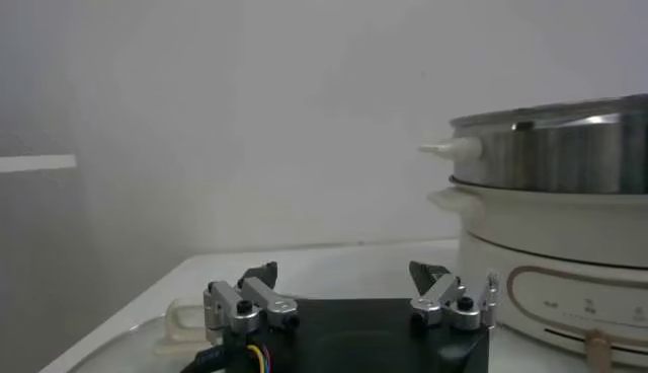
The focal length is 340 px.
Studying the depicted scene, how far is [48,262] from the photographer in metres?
0.726

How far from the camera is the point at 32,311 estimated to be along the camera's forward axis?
747mm

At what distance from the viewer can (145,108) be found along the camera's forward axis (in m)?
0.664

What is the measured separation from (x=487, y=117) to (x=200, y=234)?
592 millimetres

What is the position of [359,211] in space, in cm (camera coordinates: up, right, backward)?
(-3.9, 7.4, -68.9)

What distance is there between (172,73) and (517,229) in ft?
2.117

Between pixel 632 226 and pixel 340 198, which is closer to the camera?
pixel 632 226

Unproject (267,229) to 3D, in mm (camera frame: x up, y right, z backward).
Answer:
(-78, -118, -702)

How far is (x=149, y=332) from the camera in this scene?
1.252ft

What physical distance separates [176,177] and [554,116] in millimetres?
645

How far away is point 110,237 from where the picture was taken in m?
0.713

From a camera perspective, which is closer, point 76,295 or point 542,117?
point 542,117

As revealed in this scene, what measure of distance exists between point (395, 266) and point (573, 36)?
546 mm

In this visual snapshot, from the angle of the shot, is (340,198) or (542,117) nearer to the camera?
(542,117)

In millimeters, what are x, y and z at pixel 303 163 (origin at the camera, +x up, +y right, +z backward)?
(57, -42, -676)

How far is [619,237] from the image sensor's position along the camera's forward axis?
0.821 feet

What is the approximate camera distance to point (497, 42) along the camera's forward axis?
628mm

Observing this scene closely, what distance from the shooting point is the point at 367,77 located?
25.39 inches

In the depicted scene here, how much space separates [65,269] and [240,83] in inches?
22.11

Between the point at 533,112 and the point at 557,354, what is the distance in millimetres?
209

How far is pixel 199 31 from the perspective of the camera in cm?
63.7
